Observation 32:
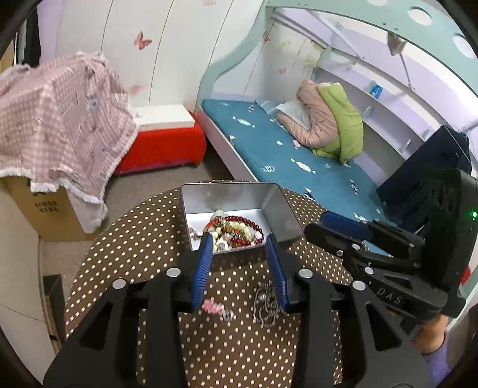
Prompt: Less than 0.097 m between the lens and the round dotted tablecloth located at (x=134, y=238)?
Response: No

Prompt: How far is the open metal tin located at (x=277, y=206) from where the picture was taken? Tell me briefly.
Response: Estimated at 0.27 m.

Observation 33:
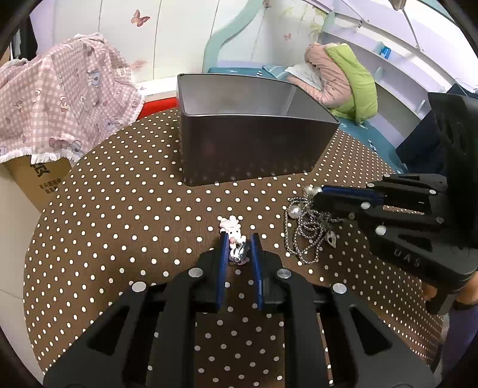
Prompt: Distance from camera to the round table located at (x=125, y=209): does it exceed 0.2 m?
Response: No

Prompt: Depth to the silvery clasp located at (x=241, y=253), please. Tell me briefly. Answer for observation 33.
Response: About 0.12 m.

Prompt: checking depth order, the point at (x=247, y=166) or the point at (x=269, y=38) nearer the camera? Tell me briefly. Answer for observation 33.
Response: Looks like the point at (x=247, y=166).

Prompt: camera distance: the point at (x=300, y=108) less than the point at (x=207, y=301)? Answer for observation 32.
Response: No

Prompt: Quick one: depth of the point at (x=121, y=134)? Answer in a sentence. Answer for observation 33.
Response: The depth is 0.18 m.

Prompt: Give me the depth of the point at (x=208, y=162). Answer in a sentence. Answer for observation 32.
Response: The depth is 1.47 m.

